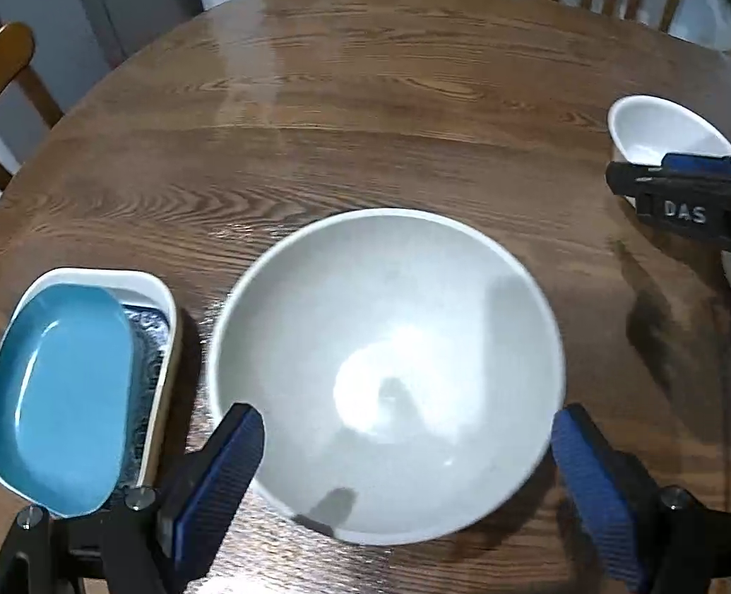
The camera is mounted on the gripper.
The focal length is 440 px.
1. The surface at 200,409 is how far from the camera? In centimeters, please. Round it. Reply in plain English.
The estimated depth of the surface at 200,409 from the camera is 21 cm.
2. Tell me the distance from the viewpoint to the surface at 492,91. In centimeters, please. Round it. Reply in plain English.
The surface at 492,91 has a depth from the camera of 32 cm.
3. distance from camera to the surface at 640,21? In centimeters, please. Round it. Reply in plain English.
The surface at 640,21 lies at roughly 86 cm from the camera.
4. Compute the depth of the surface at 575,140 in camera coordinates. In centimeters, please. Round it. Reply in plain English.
In camera coordinates, the surface at 575,140 has a depth of 28 cm.
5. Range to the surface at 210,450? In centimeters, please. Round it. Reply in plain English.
In camera coordinates, the surface at 210,450 has a depth of 9 cm.
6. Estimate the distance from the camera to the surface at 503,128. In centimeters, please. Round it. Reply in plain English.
The surface at 503,128 appears at a camera distance of 29 cm.
